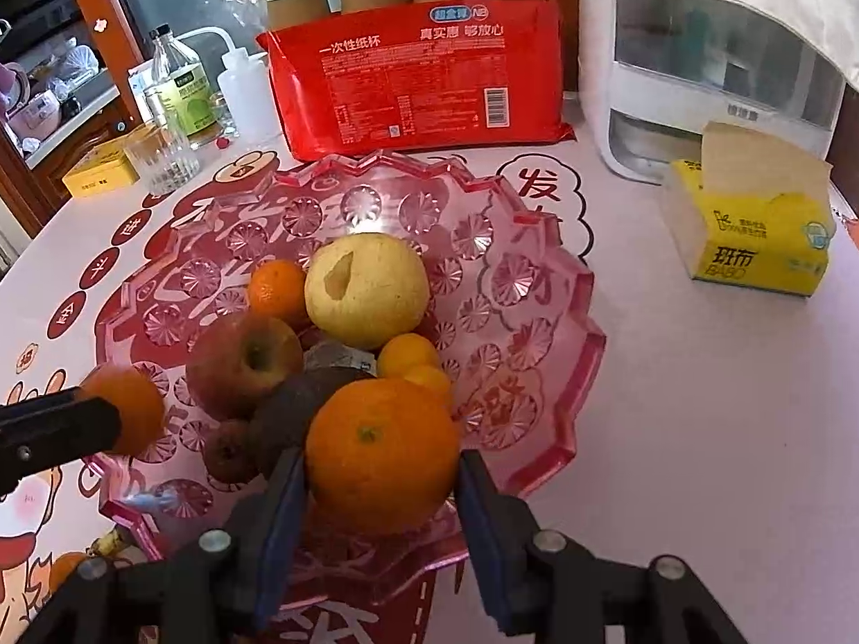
Operator: Give me the width of the bigger orange, please. A rough figure will do.
Robot: 41mm.
Operator: So how far away from us is the bigger orange in this picture? A rough figure will do.
Robot: 103mm.
Operator: camera to the plate distance pls
A rough figure will do.
Robot: 170mm.
